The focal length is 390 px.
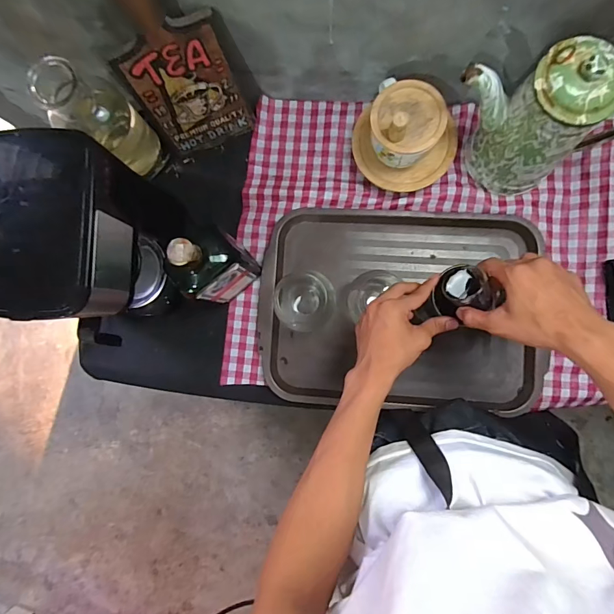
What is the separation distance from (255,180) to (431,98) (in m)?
0.286

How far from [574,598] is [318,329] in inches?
16.80

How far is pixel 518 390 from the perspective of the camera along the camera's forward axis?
1.947 feet

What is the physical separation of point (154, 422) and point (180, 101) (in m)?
1.055

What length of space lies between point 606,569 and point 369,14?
0.584 m

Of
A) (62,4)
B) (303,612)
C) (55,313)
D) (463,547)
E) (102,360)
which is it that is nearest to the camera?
(463,547)

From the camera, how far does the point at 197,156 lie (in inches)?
25.49

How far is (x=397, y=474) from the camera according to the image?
15.55 inches

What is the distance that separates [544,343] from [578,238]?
1.081ft

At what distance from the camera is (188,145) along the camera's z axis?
2.041 feet

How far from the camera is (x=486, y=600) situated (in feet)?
0.825

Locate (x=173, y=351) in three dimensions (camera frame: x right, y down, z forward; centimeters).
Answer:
(-22.2, 7.3, 65.0)

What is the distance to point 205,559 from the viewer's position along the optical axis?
1.259m

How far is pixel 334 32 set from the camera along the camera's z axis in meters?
0.488

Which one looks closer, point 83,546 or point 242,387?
point 242,387

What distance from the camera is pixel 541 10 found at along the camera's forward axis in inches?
16.80

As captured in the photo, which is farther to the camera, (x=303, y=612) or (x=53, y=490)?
(x=53, y=490)

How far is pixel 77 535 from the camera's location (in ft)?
4.140

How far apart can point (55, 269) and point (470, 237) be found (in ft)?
1.845

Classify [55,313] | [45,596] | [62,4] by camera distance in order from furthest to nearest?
[45,596] → [62,4] → [55,313]

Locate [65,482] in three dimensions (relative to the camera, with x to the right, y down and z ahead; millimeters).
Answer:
(-789, 572, 1278)

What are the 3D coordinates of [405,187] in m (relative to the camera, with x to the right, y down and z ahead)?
(0.150, -0.182, 0.591)

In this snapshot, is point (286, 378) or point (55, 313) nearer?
point (55, 313)
